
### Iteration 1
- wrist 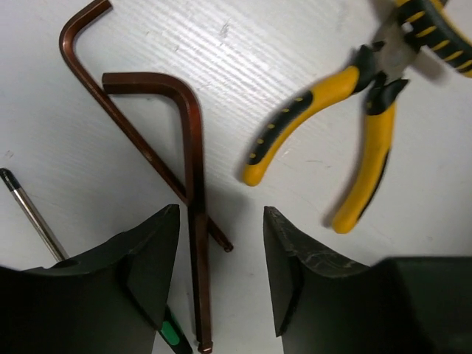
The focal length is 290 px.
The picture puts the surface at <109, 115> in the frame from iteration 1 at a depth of 14.4 cm.

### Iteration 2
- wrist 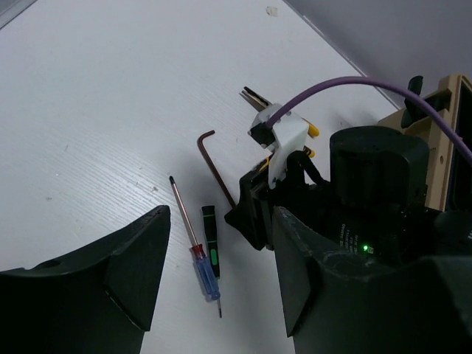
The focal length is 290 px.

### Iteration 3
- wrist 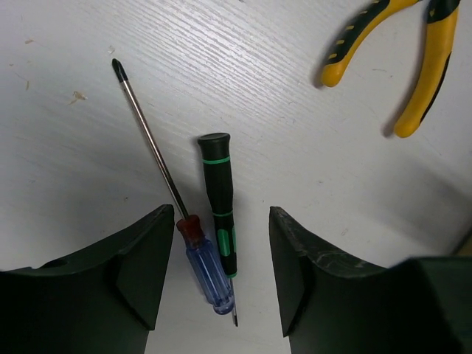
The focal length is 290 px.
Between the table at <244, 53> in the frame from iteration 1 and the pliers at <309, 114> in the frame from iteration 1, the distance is 4.7 cm.
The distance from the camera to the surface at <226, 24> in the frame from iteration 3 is 15.9 cm.
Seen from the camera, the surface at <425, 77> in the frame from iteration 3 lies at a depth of 18.7 cm.
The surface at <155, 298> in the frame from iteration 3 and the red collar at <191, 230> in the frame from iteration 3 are 6.5 cm apart.
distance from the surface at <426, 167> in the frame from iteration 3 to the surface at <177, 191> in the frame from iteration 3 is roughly 18.9 cm
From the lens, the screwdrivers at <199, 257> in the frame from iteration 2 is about 37.6 cm away.
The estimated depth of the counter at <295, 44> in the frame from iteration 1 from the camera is 15.3 cm.
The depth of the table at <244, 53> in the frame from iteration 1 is 15.0 cm.
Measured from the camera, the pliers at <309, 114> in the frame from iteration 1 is 15.4 cm away.
